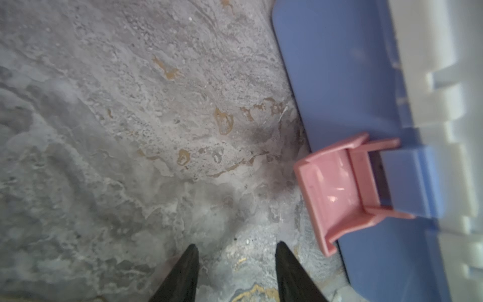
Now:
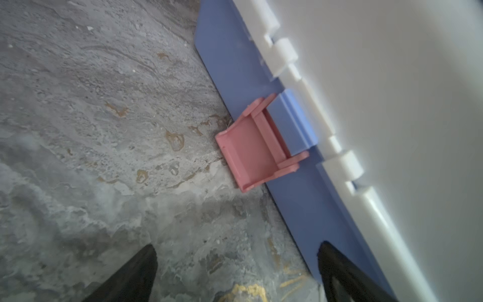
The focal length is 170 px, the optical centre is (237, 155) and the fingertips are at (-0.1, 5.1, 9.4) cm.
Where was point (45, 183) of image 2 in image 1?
[82, 146]
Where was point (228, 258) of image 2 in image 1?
[253, 259]
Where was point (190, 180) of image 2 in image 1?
[232, 172]
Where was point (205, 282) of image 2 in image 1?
[228, 278]
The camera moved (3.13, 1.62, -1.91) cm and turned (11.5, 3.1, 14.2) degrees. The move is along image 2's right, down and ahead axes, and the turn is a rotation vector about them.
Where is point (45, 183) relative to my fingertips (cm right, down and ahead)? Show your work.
Same point in image 1: (82, 146)
Lens distortion: small
With the camera's turn undone = (82, 146) rotated by (-11.5, -3.1, -14.2) degrees = (66, 224)
Parallax in y = 224 - 183 = 41 px
Pixels from centre = 224 - 155 = 69 px
Depth = (focal length · move down - pixels from centre · move ahead) / parallax = (170 · 1.62 - 69 · (-1.91)) / 41 = (275.4 - (-131.79)) / 41 = 407.19 / 41 = 9.9 cm
Right of the camera = (x - centre x) · depth / focal length = (45 - 237) · 9.9 / 170 = -11.2 cm
Down from the camera = (y - centre y) · depth / focal length = (183 - 155) · 9.9 / 170 = 1.6 cm
Offset = (right, down, depth) - fingertips = (-11.2, 1.6, 9.9) - (-0.1, 5.1, 9.4) = (-11.1, -3.5, 0.5) cm
If I closed now, would that point be between the fingertips? no
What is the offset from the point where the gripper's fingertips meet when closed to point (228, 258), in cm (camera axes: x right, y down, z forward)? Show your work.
Same point in image 1: (253, 259)
Lens distortion: small
With the camera's turn undone = (253, 259) rotated by (-11.5, -3.1, -14.2) degrees = (279, 304)
Parallax in x = 279 - 228 = 51 px
Pixels from centre = 279 - 237 = 42 px
Depth = (focal length · move right - pixels from centre · move ahead) / parallax = (170 · 3.13 - 42 · (-1.91)) / 51 = (532.1 - (-80.22)) / 51 = 612.32 / 51 = 12.0 cm
Right of the camera ≈ -0.6 cm
Down from the camera ≈ 6.8 cm
Offset = (right, down, depth) - fingertips = (-0.6, 6.8, 12.0) - (-0.1, 5.1, 9.4) = (-0.5, 1.7, 2.6) cm
If I closed now, would that point be between the fingertips? no
